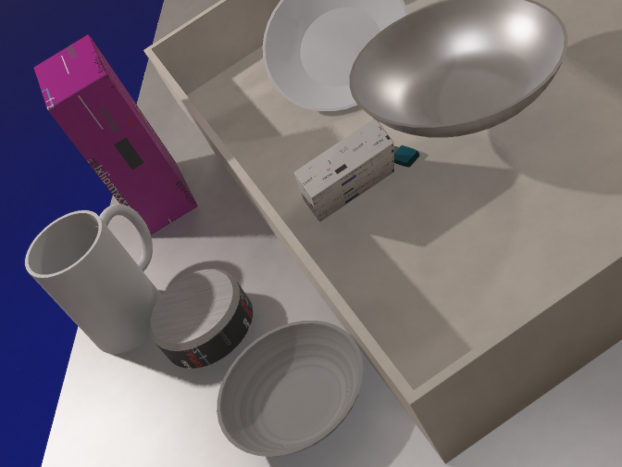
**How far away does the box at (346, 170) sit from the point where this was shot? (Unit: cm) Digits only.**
78.0

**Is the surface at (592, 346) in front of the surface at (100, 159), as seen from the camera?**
Yes

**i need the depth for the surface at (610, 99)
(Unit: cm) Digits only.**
80.6

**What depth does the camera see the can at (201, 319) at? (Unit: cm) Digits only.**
77.7

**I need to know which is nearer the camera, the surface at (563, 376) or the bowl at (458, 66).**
surface at (563, 376)

